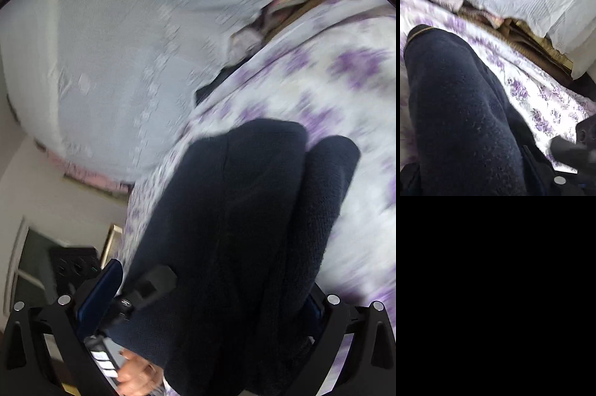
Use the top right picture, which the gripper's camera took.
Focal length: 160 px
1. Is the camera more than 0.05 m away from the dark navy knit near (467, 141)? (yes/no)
yes
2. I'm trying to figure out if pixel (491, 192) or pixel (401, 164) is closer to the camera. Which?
pixel (491, 192)
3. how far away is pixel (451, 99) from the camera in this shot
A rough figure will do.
0.09 m
